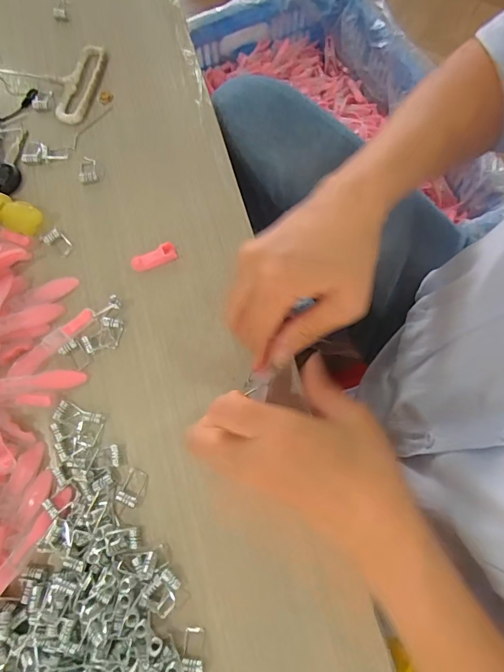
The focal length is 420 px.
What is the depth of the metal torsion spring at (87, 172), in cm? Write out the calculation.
Endpoints: (85, 156), (85, 185)
True size ~ 2.4 cm
Size in the image = 185 - 156 = 29 px
Distance from the camera = focal length * true size / size in the image = 420 * 2.4 / 29 = 34.8 cm
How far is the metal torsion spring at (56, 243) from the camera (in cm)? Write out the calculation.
Endpoints: (43, 234), (72, 250)
True size ~ 2.6 cm
Size in the image = sqrt((72 - 43)**2 + (250 - 234)**2) = 33 px
Distance from the camera = focal length * true size / size in the image = 420 * 2.6 / 33 = 33.1 cm
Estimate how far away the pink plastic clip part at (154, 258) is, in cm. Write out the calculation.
Endpoints: (131, 267), (175, 248)
True size ~ 3.7 cm
Size in the image = sqrt((175 - 131)**2 + (267 - 248)**2) = 48 px
Distance from the camera = focal length * true size / size in the image = 420 * 3.7 / 48 = 32.4 cm
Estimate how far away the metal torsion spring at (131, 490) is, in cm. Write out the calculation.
Endpoints: (140, 470), (125, 506)
True size ~ 2.6 cm
Size in the image = sqrt((140 - 125)**2 + (506 - 470)**2) = 39 px
Distance from the camera = focal length * true size / size in the image = 420 * 2.6 / 39 = 28.0 cm
